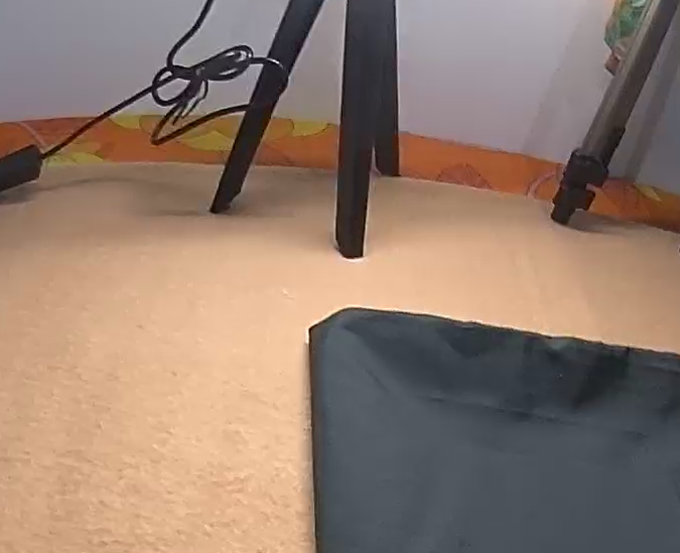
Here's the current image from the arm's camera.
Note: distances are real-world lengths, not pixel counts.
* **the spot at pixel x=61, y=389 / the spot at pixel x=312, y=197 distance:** 17 cm.
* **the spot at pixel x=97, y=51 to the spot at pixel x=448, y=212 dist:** 23 cm.
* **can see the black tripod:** Y.
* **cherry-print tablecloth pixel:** No cherry-print tablecloth in this image.
